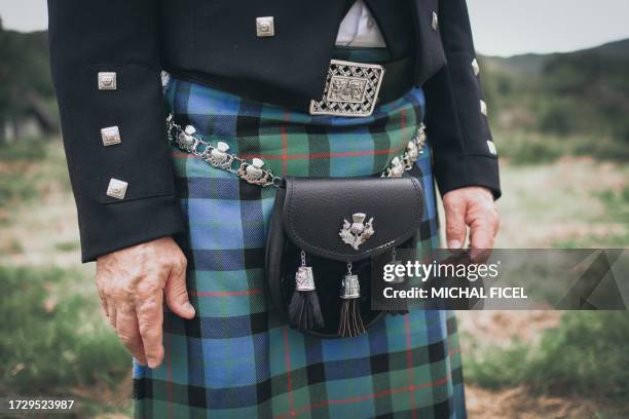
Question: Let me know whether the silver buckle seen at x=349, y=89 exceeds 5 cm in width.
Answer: yes

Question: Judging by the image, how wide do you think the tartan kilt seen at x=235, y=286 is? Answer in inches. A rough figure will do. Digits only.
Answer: 18

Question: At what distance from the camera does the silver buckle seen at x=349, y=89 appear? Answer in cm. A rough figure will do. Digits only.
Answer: 127

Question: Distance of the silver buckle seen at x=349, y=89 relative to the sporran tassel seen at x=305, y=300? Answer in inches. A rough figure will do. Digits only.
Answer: 12

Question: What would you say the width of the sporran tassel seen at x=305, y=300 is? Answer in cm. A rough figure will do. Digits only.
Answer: 4

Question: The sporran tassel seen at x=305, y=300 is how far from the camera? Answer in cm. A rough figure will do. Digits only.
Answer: 125

